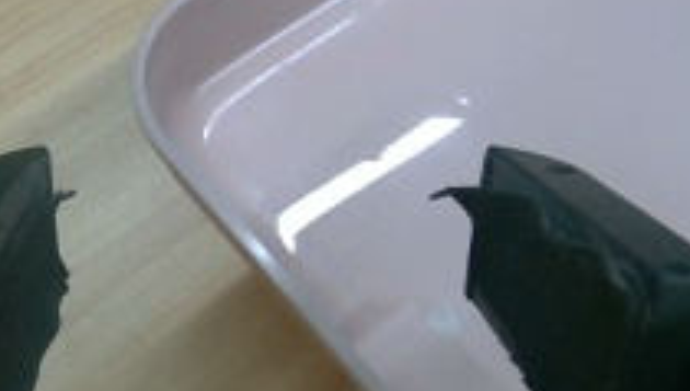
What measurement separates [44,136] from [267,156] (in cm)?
7.9

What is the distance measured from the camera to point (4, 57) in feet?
0.787

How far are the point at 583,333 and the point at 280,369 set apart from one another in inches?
5.77

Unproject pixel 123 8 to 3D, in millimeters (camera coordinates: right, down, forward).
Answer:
(-83, -70, 258)

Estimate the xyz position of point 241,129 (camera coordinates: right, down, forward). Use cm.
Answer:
(-3.4, -2.1, 22.8)

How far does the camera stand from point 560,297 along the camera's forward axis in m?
0.094

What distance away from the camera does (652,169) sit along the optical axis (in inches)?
10.30

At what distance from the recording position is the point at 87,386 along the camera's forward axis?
0.206m

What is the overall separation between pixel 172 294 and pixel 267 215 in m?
0.040

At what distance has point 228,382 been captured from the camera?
21.7cm

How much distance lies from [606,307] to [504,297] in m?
0.023

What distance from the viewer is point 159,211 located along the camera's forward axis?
232 millimetres

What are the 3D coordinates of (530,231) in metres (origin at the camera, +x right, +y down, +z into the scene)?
(0.024, 0.005, 0.100)

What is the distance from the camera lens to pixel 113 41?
9.93 inches

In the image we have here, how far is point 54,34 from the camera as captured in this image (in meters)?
0.248

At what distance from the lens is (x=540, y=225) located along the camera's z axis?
3.82 inches
